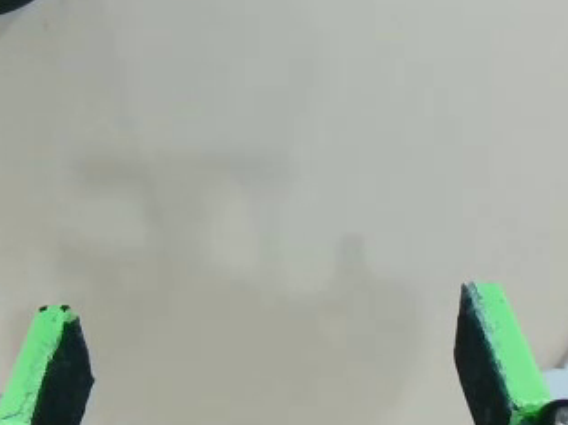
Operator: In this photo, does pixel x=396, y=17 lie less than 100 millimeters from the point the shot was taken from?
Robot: No.
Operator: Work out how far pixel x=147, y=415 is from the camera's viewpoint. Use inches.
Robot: 9.5
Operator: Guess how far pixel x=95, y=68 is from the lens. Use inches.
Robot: 9.4
